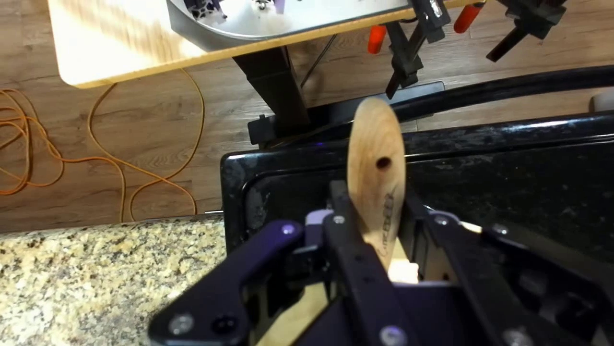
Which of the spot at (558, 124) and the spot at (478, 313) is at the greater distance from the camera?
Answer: The spot at (558, 124)
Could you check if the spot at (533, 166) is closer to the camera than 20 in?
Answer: Yes
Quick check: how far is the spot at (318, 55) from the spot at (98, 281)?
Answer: 41.4 in
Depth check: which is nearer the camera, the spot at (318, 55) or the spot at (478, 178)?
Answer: The spot at (478, 178)
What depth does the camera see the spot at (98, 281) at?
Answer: 15.8 in
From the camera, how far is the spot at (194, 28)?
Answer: 14.8 in
